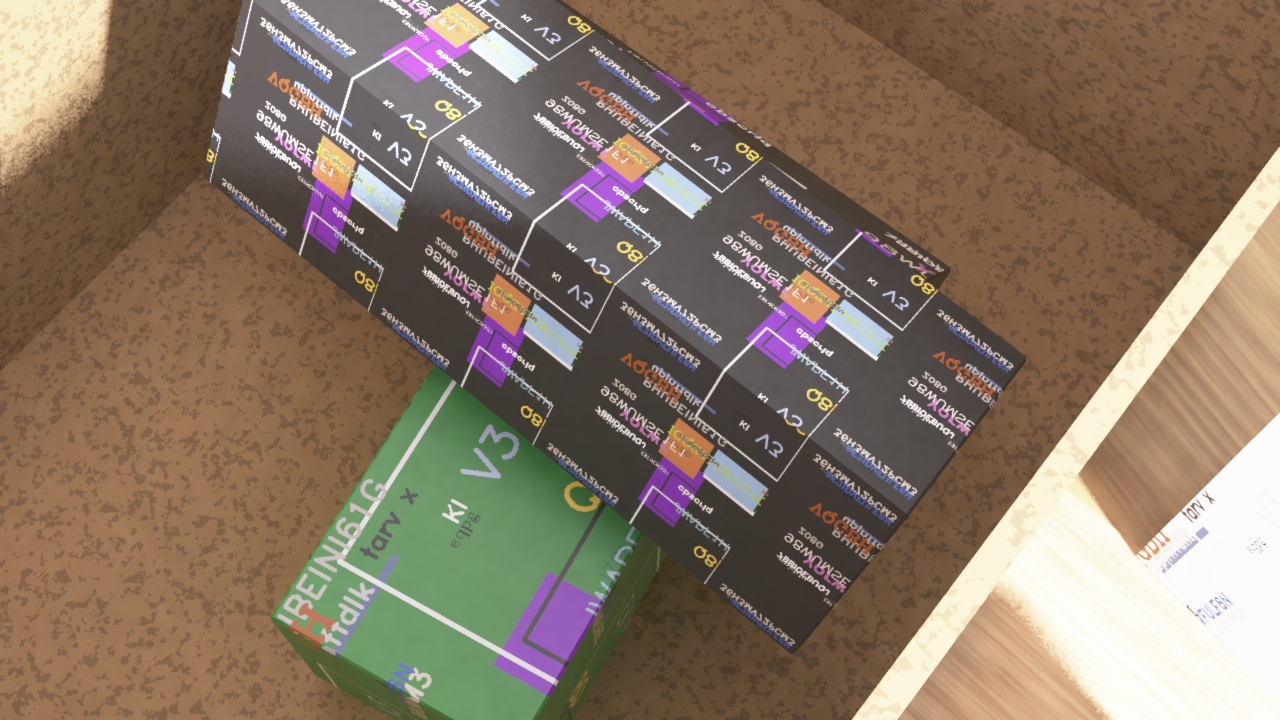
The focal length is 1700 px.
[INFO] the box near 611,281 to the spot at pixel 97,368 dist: 233 mm.
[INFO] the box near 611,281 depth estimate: 403 mm.
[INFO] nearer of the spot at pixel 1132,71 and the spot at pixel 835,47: The spot at pixel 1132,71.
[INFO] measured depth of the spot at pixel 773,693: 520 mm.
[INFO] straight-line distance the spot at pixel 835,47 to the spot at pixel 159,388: 262 mm.
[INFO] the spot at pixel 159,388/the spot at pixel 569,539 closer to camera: The spot at pixel 569,539.
